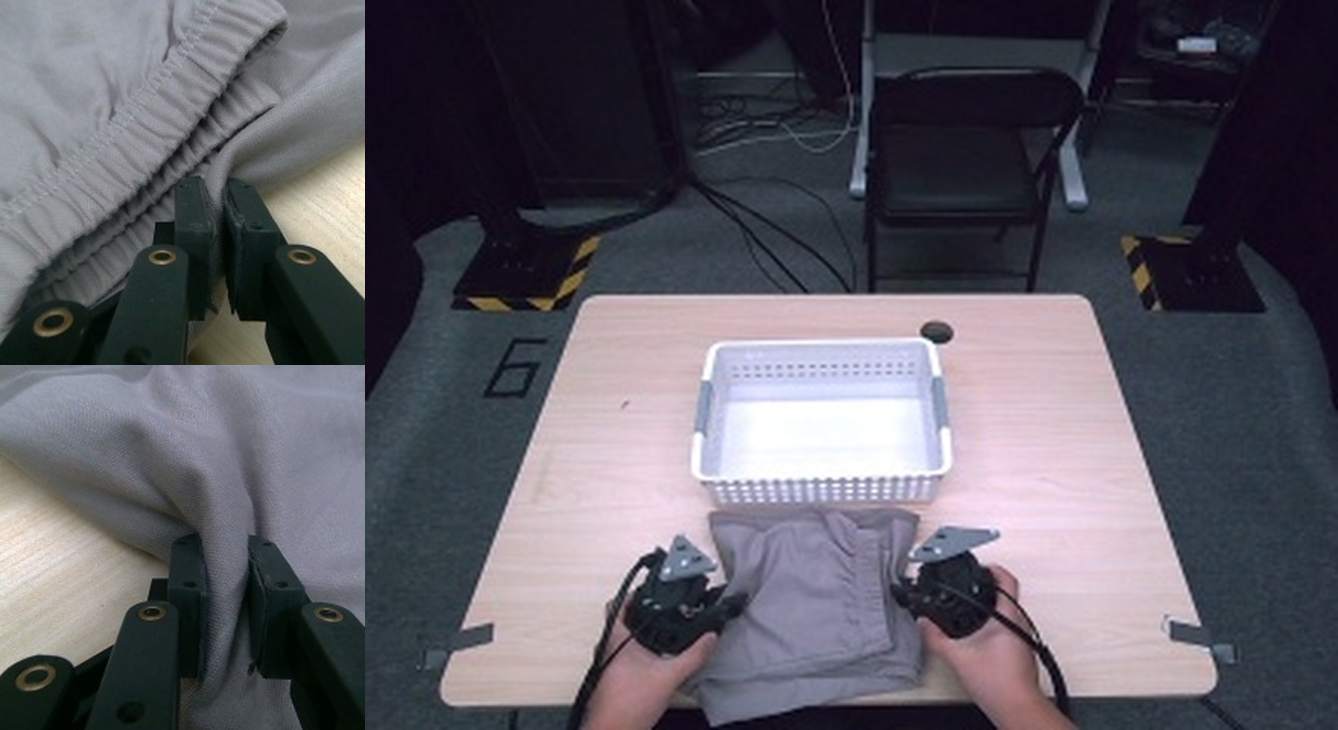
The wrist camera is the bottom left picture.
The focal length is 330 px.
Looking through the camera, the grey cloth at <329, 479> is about 0.104 m away.
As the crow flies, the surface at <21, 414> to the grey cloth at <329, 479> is 0.095 m.
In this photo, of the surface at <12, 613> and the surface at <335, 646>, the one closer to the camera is the surface at <335, 646>.
